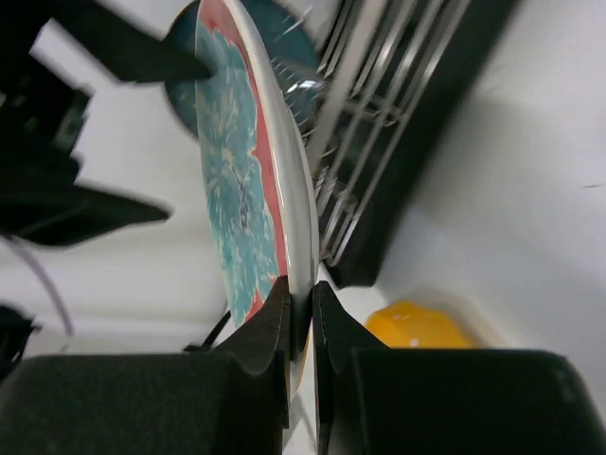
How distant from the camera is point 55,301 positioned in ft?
2.675

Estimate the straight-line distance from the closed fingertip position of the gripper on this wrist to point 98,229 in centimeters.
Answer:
12.8

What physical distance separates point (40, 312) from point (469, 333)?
894 mm

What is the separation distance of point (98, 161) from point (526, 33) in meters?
0.690

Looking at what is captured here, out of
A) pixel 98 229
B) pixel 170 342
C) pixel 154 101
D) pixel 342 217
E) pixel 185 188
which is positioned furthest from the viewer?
pixel 170 342

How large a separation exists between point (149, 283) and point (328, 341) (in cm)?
88.2

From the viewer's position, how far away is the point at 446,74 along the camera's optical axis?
1.034 ft

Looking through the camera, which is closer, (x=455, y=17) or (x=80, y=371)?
(x=80, y=371)

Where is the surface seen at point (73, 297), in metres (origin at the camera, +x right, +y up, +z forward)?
(-0.528, -0.145, 0.823)

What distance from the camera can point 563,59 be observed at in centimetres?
27.1

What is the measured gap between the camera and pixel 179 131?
0.714 m

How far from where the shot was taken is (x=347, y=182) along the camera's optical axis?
377 millimetres

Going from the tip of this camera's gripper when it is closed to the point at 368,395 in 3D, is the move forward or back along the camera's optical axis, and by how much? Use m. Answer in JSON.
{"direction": "back", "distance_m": 0.109}

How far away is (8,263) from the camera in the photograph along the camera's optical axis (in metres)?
0.737

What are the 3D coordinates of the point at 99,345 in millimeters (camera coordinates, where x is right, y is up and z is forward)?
(-512, -276, 899)

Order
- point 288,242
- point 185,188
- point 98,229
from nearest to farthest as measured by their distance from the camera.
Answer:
point 288,242 < point 98,229 < point 185,188

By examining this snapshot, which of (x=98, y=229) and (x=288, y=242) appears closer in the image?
(x=288, y=242)

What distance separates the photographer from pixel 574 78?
26.3 cm

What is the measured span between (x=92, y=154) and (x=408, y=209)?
1.927ft

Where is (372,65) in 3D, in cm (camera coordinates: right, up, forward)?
(6.1, 16.1, 36.0)

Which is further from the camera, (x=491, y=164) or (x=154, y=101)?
(x=154, y=101)

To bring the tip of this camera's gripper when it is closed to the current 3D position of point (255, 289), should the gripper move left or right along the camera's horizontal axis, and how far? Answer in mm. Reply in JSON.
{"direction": "left", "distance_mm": 27}

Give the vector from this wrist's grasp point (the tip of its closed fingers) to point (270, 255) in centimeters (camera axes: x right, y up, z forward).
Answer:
(-1.6, 1.1, 2.6)

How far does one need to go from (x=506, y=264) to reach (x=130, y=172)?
0.677 meters

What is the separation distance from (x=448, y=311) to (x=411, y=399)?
32.3 cm

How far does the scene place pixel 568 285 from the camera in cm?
24.6

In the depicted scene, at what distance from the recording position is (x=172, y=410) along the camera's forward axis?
1.23 inches
